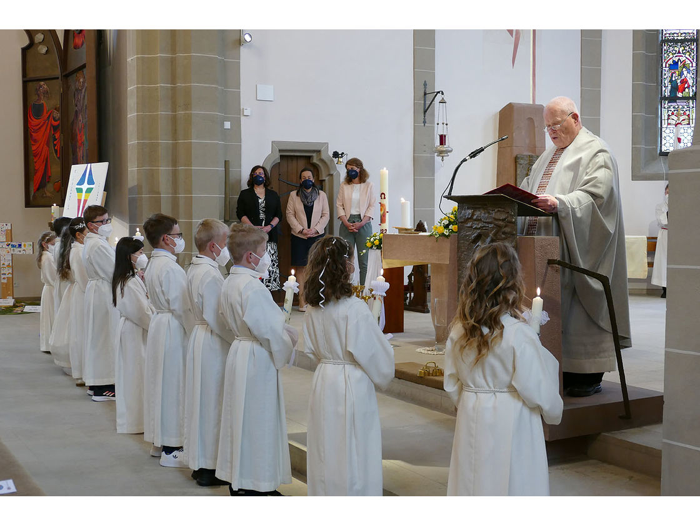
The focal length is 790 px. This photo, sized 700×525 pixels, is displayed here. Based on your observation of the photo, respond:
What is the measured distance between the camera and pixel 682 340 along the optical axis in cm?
313

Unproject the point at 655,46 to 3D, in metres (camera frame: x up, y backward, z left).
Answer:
(3.40, -12.48, -4.82)

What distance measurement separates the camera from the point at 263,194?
9766 mm

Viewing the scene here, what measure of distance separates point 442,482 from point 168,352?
5.97ft

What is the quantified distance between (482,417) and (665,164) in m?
10.6

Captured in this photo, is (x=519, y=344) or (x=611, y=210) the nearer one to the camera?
(x=519, y=344)

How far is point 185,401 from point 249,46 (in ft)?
22.3

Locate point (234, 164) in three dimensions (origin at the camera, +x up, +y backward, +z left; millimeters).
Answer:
(1251, -10141, 1474)

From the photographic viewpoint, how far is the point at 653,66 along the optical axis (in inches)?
491

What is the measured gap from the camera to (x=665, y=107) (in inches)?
494

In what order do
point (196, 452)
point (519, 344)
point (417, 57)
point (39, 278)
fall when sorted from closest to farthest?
point (519, 344) → point (196, 452) → point (417, 57) → point (39, 278)

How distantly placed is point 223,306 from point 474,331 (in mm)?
1428

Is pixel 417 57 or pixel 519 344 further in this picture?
pixel 417 57

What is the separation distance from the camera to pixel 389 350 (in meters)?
3.37

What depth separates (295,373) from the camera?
679 centimetres

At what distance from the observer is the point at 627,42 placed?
12367 mm

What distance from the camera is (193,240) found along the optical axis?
10.0 metres

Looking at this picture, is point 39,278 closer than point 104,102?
No

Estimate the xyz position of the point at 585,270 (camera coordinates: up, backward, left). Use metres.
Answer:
(-0.04, -4.09, -1.21)

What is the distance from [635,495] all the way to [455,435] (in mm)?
1174

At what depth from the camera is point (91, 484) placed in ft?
14.0

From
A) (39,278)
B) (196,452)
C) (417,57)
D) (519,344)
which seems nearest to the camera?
(519,344)

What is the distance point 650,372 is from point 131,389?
3.76 m
